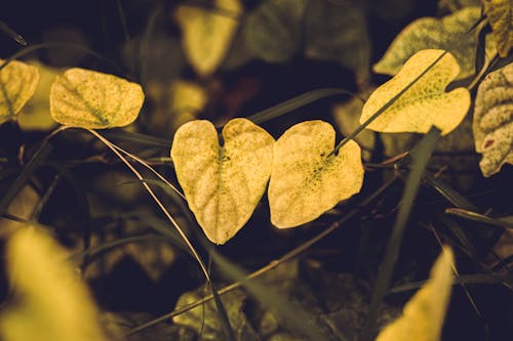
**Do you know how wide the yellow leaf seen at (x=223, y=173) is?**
about 4.1cm

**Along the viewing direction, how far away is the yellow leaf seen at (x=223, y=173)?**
about 31.9cm

